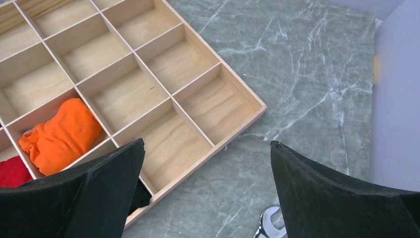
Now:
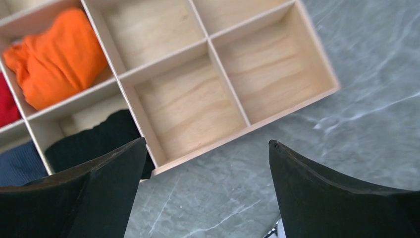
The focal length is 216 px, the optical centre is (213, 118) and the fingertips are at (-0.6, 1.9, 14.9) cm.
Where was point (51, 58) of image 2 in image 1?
[58, 135]
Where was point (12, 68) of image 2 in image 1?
[26, 150]
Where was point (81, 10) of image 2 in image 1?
[78, 98]
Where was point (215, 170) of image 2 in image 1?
[200, 193]
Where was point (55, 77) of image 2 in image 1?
[61, 148]
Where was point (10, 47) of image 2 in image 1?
[23, 136]
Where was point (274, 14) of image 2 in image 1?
[211, 72]
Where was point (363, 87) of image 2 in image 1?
[286, 104]
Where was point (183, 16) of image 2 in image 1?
[150, 88]
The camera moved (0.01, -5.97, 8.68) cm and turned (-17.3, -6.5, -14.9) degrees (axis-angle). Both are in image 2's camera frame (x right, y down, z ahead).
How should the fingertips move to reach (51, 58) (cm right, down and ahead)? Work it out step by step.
Match in image 1: (58, 135)
Lens distortion: small
Without the rotation = (58, 135) rotated by (17.3, 6.5, 14.9) degrees = (95, 34)
Shift in x = 95 − 51 = 44 px
Pixels from centre = 95 − 213 = -118 px
Depth = (focal length × move right − pixels from centre × move ahead) / shift = (216 × 0.01 − (-118) × 8.68) / 44 = (2.16 − (-1024.24)) / 44 = 1026.4 / 44 = 23.3 cm
Right of the camera ≈ -17.8 cm
Down from the camera ≈ -6.5 cm
Offset = (right, down, depth) − fingertips = (-17.8, -6.5, 23.3) − (-0.6, 1.9, 14.9) = (-17.2, -8.4, 8.4) cm
If I closed now, would that point be between the fingertips? no
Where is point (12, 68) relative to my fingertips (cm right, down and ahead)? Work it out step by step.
Match in image 1: (26, 150)
Lens distortion: small
Without the rotation = (26, 150) rotated by (17.3, 6.5, 14.9) degrees = (66, 41)
Shift in x = 66 − 12 = 54 px
Pixels from centre = 66 − 213 = -147 px
Depth = (focal length × move right − pixels from centre × move ahead) / shift = (216 × 0.01 − (-147) × 8.68) / 54 = (2.16 − (-1275.96)) / 54 = 1278.12 / 54 = 23.7 cm
Right of the camera ≈ -22.5 cm
Down from the camera ≈ -5.5 cm
Offset = (right, down, depth) − fingertips = (-22.5, -5.5, 23.7) − (-0.6, 1.9, 14.9) = (-21.9, -7.4, 8.8) cm
If I closed now, would that point be between the fingertips? no
